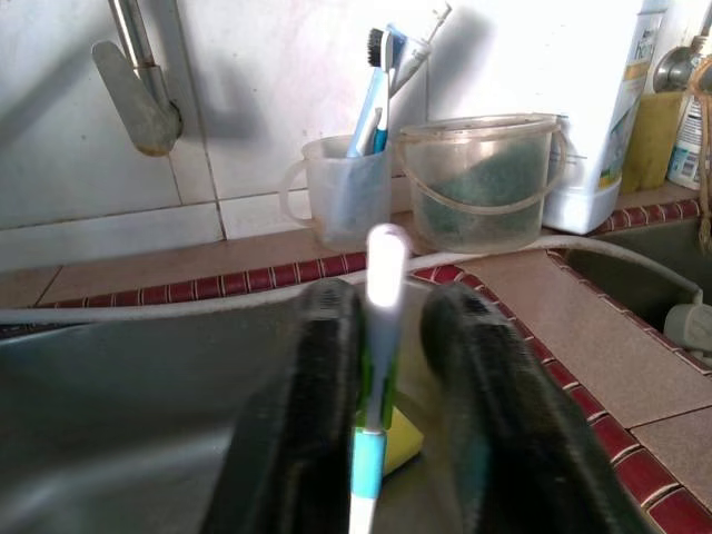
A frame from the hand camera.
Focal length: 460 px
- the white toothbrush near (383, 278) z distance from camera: 3.5 inches
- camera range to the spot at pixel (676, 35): 16.6 inches
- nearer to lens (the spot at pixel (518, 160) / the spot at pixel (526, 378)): the spot at pixel (526, 378)
